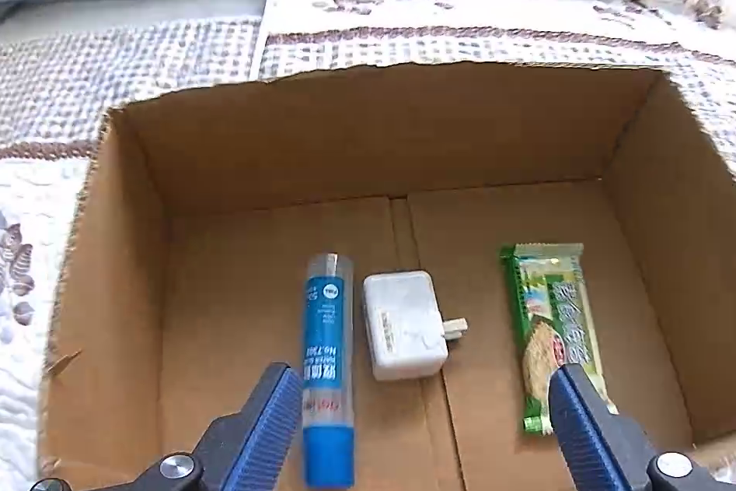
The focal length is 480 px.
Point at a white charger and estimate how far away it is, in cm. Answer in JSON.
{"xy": [405, 325], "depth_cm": 24.5}
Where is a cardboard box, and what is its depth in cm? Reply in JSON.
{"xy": [211, 195], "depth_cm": 28.0}
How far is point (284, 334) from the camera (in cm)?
26.4
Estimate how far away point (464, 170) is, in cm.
30.7
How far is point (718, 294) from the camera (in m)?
0.232
